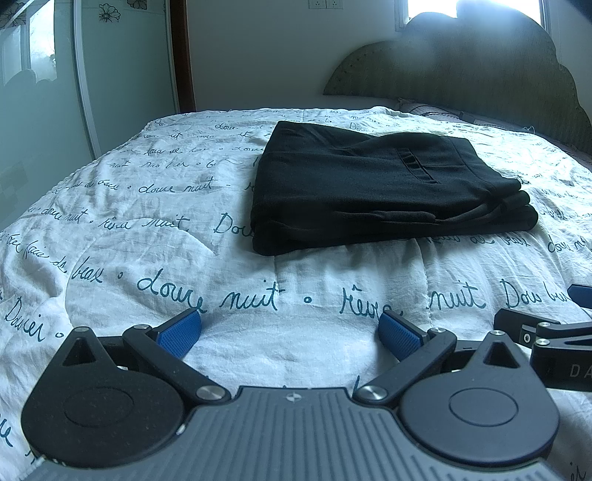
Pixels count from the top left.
farther item, the surface at (409, 130) vs the surface at (413, 384) = The surface at (409, 130).
camera-to-surface at (440, 362) distance = 74 mm.
3D distance between the surface at (312, 71) and the surface at (440, 362) = 1560 mm.
measured depth of the surface at (312, 71) = 1261 mm.
